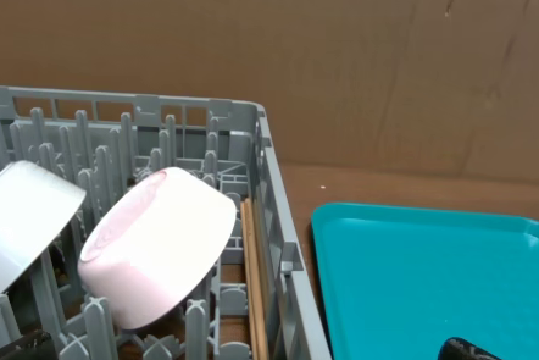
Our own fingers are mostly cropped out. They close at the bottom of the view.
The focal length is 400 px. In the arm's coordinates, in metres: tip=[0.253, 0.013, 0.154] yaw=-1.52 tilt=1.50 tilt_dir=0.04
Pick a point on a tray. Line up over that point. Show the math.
Tray: pixel (435, 275)
Spot straight below the gripper: below the image
Offset right in the image ≈ 0.203 m
Offset up in the image ≈ 0.243 m
Image right, in the arm's axes = (cos(yaw), sin(yaw)) = (cos(-1.52), sin(-1.52)) = (0.051, -0.999)
Image up, in the arm's axes = (-sin(yaw), cos(yaw)) = (0.999, 0.051)
Move = offset right * image right + offset up * image up = 0.203 * (0.051, -0.999) + 0.243 * (0.999, 0.051) = (0.253, -0.190) m
Goal = tip + move = (0.253, 0.013) + (0.253, -0.190) = (0.506, -0.177) m
Length of the move = sqrt(0.253^2 + (-0.190)^2) = 0.316 m
Lined up before moving (within 0.02 m)? 0.316 >= 0.02, so no
